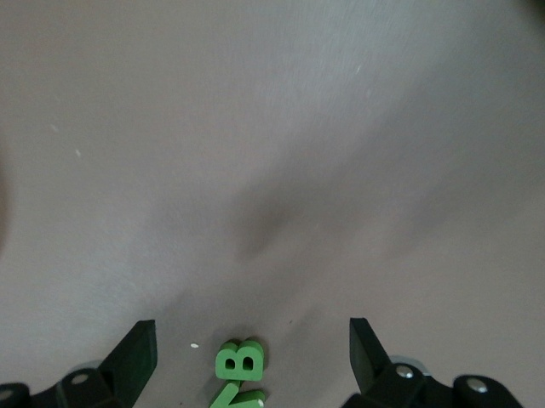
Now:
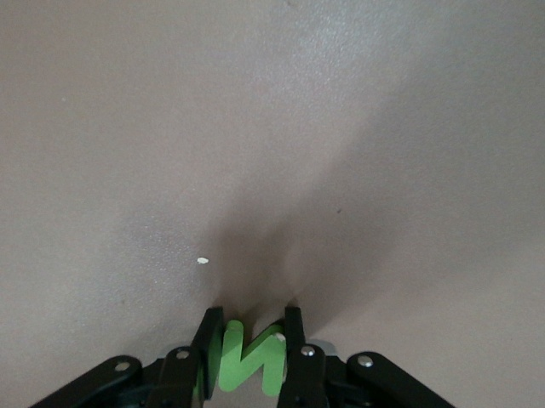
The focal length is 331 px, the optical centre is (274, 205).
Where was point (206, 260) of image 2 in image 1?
[196, 346]
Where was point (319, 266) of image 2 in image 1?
[274, 356]
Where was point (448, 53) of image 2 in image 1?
[370, 228]
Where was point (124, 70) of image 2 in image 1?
[149, 218]
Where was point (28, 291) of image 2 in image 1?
[68, 356]
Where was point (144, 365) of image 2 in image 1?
on the gripper
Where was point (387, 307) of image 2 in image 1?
[320, 387]
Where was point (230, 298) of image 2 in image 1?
[211, 372]
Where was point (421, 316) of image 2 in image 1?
[343, 395]
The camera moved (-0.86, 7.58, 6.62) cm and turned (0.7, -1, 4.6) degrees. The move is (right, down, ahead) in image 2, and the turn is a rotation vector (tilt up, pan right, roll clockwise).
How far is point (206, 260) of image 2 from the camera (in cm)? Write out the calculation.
In image 1: (196, 346)
Lens distortion: small
Without the rotation = (196, 346) rotated by (-0.7, 1, -4.6) degrees = (213, 356)
Parallax in y = 356 - 260 = 96 px
Pixels from centre = 356 - 205 = 151 px
Depth = (focal length * move down - pixels from centre * move ahead) / parallax = (331 * 7.58 - 151 * 6.62) / 96 = (2508.98 - 999.62) / 96 = 1509.36 / 96 = 15.7 cm
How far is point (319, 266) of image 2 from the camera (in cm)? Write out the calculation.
In image 1: (274, 356)
Lens distortion: small
Without the rotation = (274, 356) rotated by (-0.7, 1, -4.6) degrees = (292, 360)
Parallax in y = 360 - 266 = 94 px
Pixels from centre = 360 - 205 = 155 px
Depth = (focal length * move down - pixels from centre * move ahead) / parallax = (331 * 7.58 - 155 * 6.62) / 94 = (2508.98 - 1026.1) / 94 = 1482.88 / 94 = 15.8 cm
